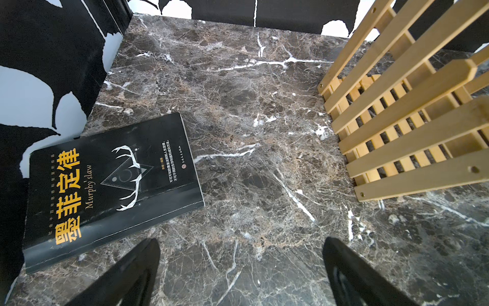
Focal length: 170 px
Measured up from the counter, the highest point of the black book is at 2 cm.
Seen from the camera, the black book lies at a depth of 23 cm.
